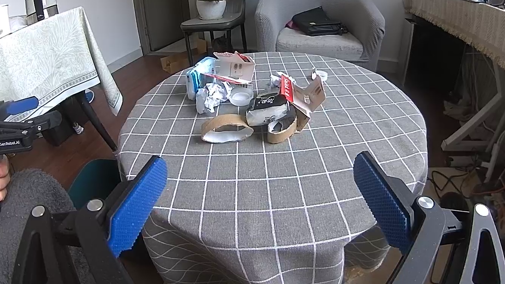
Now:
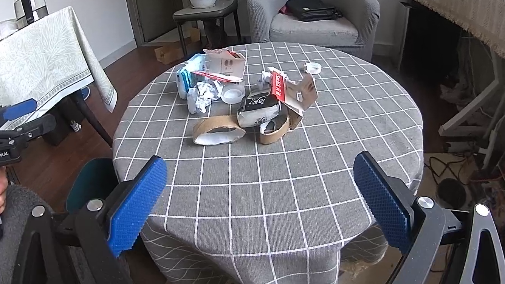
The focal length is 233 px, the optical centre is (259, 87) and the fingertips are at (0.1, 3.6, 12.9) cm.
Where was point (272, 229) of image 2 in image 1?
[279, 224]
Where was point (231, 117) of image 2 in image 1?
[240, 116]
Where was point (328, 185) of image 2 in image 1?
[335, 183]
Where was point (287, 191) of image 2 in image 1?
[294, 188]
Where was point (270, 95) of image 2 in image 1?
[279, 95]
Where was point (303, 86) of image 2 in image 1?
[310, 90]
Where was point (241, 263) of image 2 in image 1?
[247, 257]
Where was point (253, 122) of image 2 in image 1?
[261, 121]
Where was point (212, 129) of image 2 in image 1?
[220, 127]
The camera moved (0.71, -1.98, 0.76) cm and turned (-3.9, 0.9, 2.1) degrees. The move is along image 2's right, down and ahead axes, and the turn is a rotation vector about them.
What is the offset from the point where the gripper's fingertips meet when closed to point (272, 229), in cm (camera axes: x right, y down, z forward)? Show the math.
Same point in image 1: (279, 224)
Lens distortion: too large to triangulate
Depth by eye ≈ 18.1 cm
Right of the camera ≈ 1.2 cm
Down from the camera ≈ 12.8 cm
From the fingertips = (right, down, depth) - fingertips = (1.2, 12.8, 18.1) - (0.1, 3.6, 12.9) = (1.1, 9.2, 5.2) cm
Between the fingers? no
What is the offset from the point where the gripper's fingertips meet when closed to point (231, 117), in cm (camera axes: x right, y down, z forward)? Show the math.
Same point in image 1: (240, 116)
Lens distortion: small
Corrected for the turn = (240, 116) rotated by (3.9, -0.9, -2.1) degrees = (237, 101)
Disparity in y = 101 - 117 = -16 px
Pixels from centre = 101 - 87 = 14 px
Depth = (focal length * move down - pixels from centre * move ahead) / disparity = (233 * (-1.98) - 14 * 0.76) / (-16) = (-461.34 - 10.64) / (-16) = -471.98 / (-16) = 29.5 cm
Right of the camera = (x - centre x) * depth / focal length = (231 - 259) * 29.5 / 233 = -3.5 cm
Down from the camera = (y - centre y) * depth / focal length = (117 - 87) * 29.5 / 233 = 3.8 cm
From the fingertips = (right, down, depth) - fingertips = (-3.5, 3.8, 29.5) - (0.1, 3.6, 12.9) = (-3.6, 0.2, 16.6) cm
Between the fingers? no
